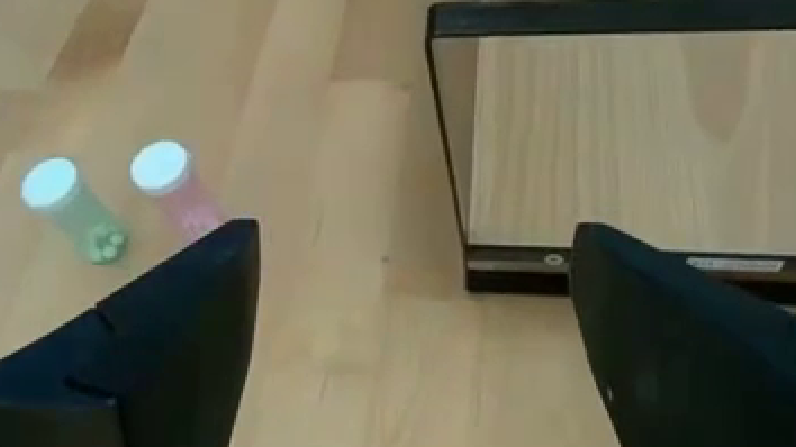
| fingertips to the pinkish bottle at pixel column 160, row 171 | 237 millimetres |
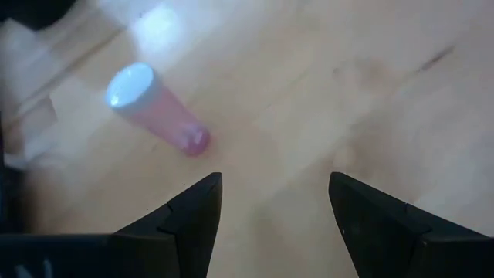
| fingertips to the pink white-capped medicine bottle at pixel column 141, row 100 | 69 millimetres |
